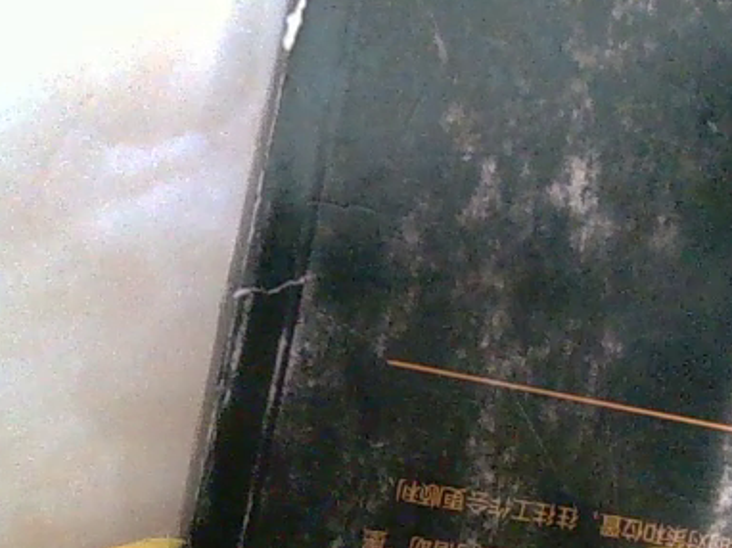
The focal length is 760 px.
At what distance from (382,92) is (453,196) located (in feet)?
0.05

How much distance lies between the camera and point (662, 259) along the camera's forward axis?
0.326 feet

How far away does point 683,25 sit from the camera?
0.327 ft

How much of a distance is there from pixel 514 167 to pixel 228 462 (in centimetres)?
5.3

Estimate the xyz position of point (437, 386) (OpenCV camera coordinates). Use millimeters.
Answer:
(9, 15, 98)

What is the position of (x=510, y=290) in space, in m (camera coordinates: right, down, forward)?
(0.019, 0.002, 0.099)

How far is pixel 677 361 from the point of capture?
9.9cm

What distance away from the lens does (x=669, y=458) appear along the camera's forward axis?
9.9cm

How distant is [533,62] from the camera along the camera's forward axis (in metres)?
0.10

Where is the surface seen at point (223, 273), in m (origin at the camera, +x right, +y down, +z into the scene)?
(-0.020, 0.000, 0.106)

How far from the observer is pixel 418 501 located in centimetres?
9.8

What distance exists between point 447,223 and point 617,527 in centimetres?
4.7

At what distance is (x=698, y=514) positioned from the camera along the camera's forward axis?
9.9 cm

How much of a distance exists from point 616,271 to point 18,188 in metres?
0.08

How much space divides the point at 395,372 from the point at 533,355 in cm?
1.8

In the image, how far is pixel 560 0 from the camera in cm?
9.9

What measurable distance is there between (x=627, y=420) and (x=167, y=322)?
0.209ft

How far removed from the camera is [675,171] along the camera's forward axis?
10.0cm
